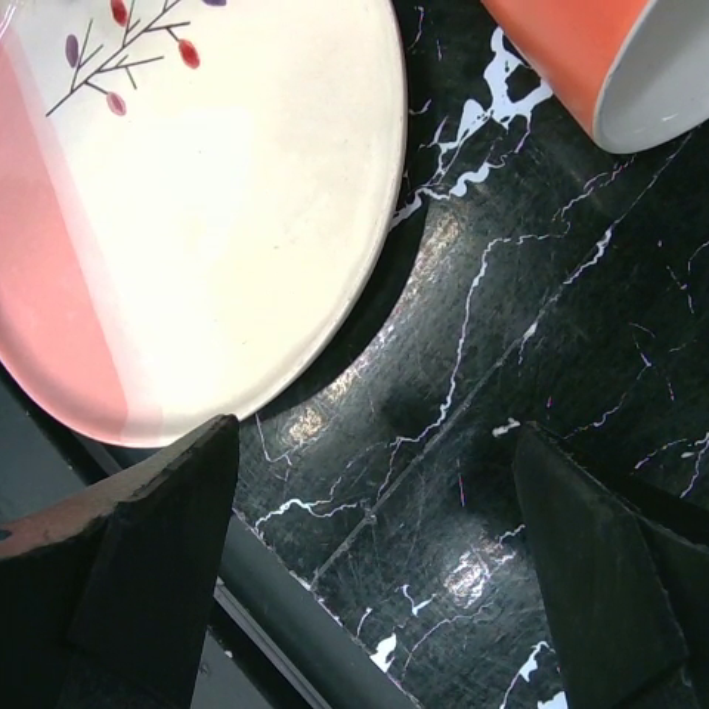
How far is it, along the gripper's heading, from the fingertips to the pink plate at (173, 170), in centimeters? Round it.
Answer:
11
How far in front of the end effector tip, along its axis, is the orange mug, in centimeters? Round it.
Answer:
6
Should the TCP slide left or right to align with the pink plate?
Answer:
left
How much left-right adjustment before the fingers are lined up with the orange mug, in centimeters? Round it. Count right as positive.
Answer:
+7
